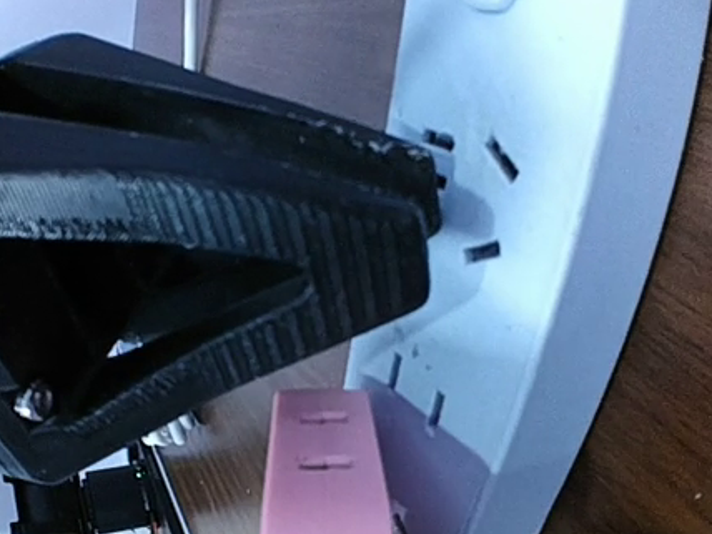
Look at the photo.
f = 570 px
### Estimate, in the real 3D scene, the distance from the surface at <588, 406> to the pink plug near <328, 533>.
1. 0.089m
2. 0.048m
2

### What's the range from the camera to the surface at <288, 95>?
1. 0.192m
2. 0.054m
3. 0.363m
4. 0.102m
1

### Now find how far the surface at <288, 95> is from the surface at <57, 333>.
1. 0.133m
2. 0.054m
3. 0.084m
1

### Is the distance from the camera to the surface at <265, 445> greater than the distance to the pink plug near <328, 533>?
1. No
2. Yes
2

### For this image, is the surface at <559, 182> less than 0.047m away from the camera?
1. No
2. Yes
1

### distance from camera to the surface at <34, 278>?
1. 0.123m
2. 0.078m
2

### how far away is the surface at <265, 445> from the surface at <559, 182>
1. 0.559m
2. 0.281m
3. 0.397m
4. 0.200m
4

